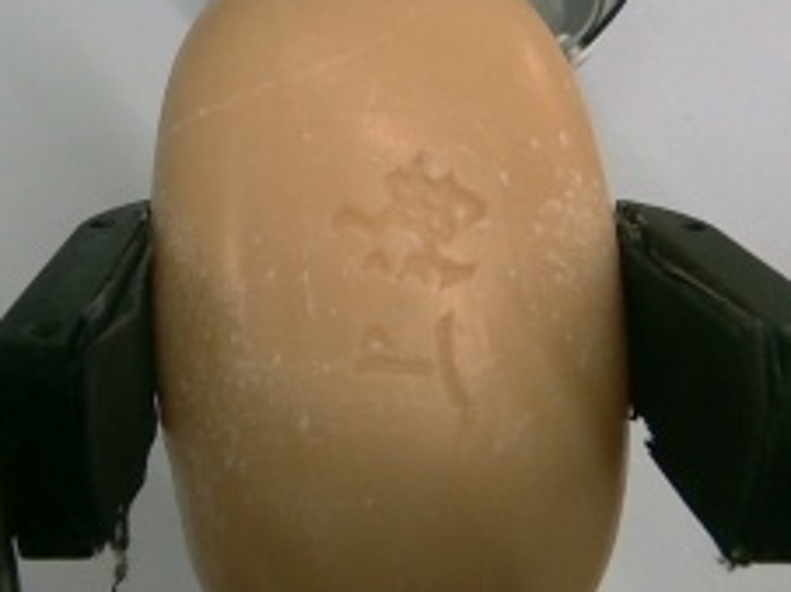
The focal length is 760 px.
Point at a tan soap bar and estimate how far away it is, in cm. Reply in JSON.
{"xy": [390, 320], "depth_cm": 7.6}
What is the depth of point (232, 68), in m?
0.086
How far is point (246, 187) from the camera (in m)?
0.081
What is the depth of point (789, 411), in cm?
6.8
